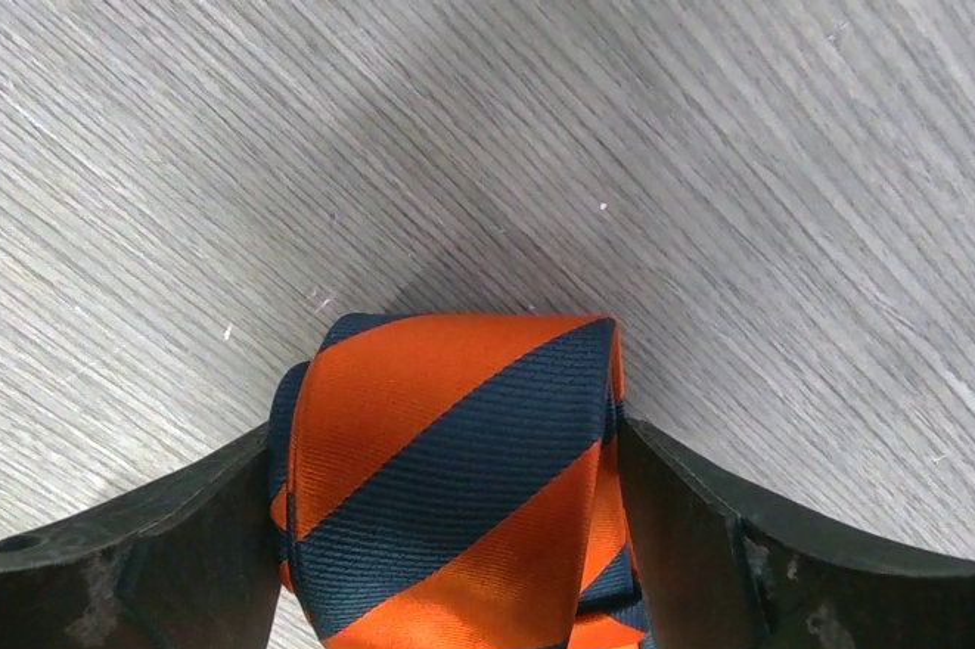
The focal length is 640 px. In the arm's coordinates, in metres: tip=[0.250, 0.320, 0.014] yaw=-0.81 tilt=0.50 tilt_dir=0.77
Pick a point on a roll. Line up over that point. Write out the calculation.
Roll: pixel (447, 456)
Where the gripper would land: (458, 427)
Gap right in the image: about -0.001 m
Gap up in the image: about 0.018 m (as if seen from straight overhead; perspective puts the point's pixel below the landing spot)
Image right, in the arm's axes = (cos(yaw), sin(yaw)) = (cos(-0.81), sin(-0.81)) = (0.689, -0.724)
Image up, in the arm's axes = (-sin(yaw), cos(yaw)) = (0.724, 0.689)
Move = gap right * image right + gap up * image up = -0.001 * (0.689, -0.724) + 0.018 * (0.724, 0.689) = (0.012, 0.013) m
Target = tip + move = (0.250, 0.320) + (0.012, 0.013) = (0.262, 0.333) m
Distance to move = sqrt(0.012^2 + 0.013^2) = 0.018 m
Lined up before moving (within 0.02 m)? 0.018 < 0.02, so yes
